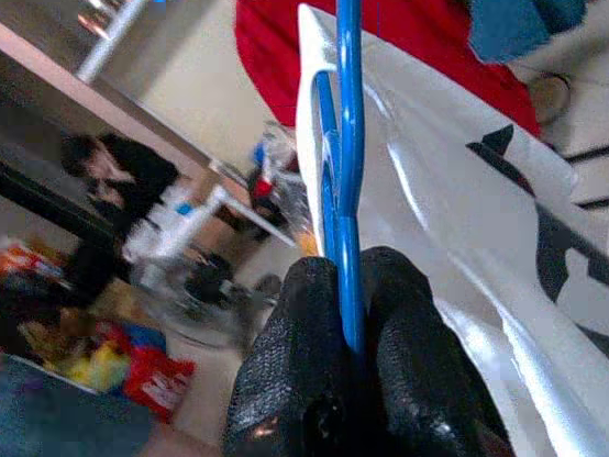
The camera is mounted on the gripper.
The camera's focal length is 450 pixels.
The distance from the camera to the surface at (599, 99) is 96 centimeters.
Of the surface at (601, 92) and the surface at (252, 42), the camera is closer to the surface at (252, 42).
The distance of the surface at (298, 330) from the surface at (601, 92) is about 115 centimeters.
